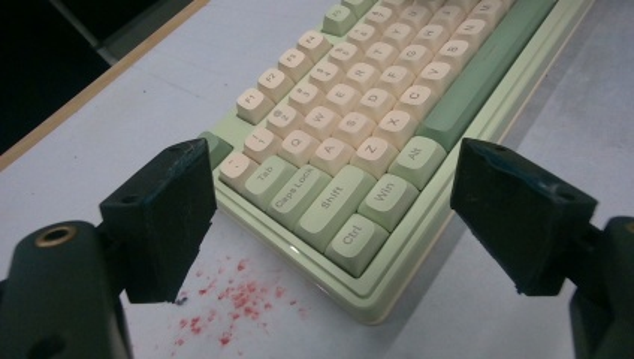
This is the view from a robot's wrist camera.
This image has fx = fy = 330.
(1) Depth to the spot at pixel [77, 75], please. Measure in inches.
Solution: 54.9 inches
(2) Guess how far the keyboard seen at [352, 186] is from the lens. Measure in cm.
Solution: 14.4 centimetres
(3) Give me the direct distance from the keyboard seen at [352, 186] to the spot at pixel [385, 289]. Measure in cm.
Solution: 4.5 centimetres
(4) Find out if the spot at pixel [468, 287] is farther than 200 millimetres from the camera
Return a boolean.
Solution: False
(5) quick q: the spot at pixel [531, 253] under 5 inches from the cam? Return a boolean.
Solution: True
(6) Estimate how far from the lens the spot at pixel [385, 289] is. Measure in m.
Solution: 0.126 metres
